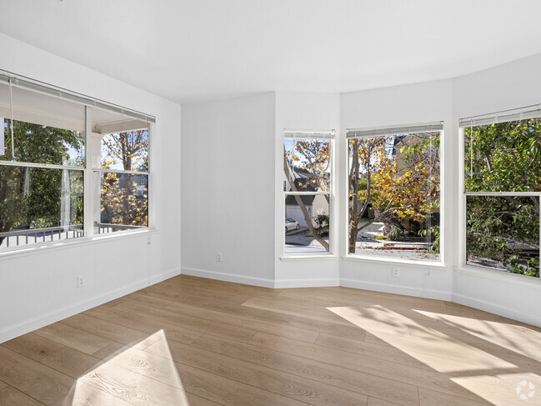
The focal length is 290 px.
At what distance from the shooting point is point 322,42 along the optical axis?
8.23 ft

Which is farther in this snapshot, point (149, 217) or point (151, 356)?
point (149, 217)

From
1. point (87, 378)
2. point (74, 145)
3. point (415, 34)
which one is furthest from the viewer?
point (74, 145)

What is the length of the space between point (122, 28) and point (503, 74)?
3600mm

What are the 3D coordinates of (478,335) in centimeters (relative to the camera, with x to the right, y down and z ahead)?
(182, 115, 252)

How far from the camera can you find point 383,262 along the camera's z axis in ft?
11.8

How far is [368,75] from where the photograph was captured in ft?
10.4

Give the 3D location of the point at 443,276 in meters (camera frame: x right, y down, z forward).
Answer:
(2.01, 0.85, 3.36)

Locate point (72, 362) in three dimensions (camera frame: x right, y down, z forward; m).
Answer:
(-1.45, 1.16, 2.12)

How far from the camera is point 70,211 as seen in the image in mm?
2983

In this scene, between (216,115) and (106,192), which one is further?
(216,115)

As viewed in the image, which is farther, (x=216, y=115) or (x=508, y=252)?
(x=216, y=115)

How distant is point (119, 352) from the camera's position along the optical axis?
7.39ft

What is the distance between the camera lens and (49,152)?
2.79m

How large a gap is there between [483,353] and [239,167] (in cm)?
313

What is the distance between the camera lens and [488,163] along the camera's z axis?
309cm

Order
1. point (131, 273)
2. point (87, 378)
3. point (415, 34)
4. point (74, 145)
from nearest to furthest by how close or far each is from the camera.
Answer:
1. point (87, 378)
2. point (415, 34)
3. point (74, 145)
4. point (131, 273)

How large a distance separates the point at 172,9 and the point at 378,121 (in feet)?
8.40

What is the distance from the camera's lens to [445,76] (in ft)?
10.6

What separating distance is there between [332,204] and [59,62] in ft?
10.9

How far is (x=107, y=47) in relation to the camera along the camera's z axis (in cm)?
261

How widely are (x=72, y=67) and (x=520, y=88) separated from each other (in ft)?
14.5

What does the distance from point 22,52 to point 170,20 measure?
4.63 feet
